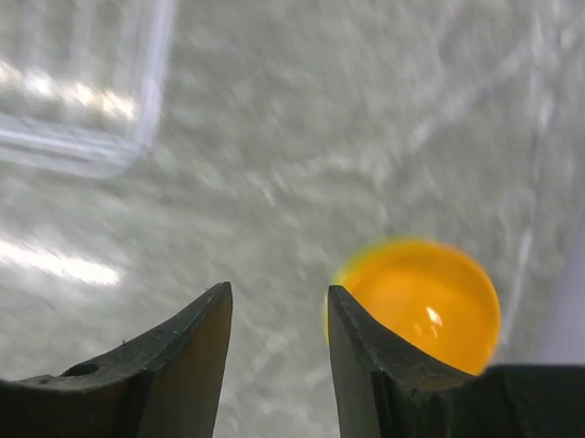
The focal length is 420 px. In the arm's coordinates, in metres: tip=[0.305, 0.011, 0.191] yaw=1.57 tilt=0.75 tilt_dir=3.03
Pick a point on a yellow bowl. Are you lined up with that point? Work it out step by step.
Yellow bowl: at (423, 288)
Going straight down, the gripper lands at: (264, 234)
Error right in the image ~ 0.117 m
Error up in the image ~ -0.037 m
Image right, in the arm's axes = (cos(yaw), sin(yaw)) = (cos(1.57), sin(1.57)) = (0.001, 1.000)
Image up, in the arm's axes = (-sin(yaw), cos(yaw)) = (-1.000, 0.001)
Move = error right * image right + error up * image up = 0.117 * (0.001, 1.000) + (-0.037) * (-1.000, 0.001) = (0.037, 0.117) m
Goal = tip + move = (0.305, 0.011) + (0.037, 0.117) = (0.342, 0.128) m
Distance to move = sqrt(0.037**2 + 0.117**2) = 0.123 m
Lined up (within 0.02 m)? 0.123 >= 0.02, so no
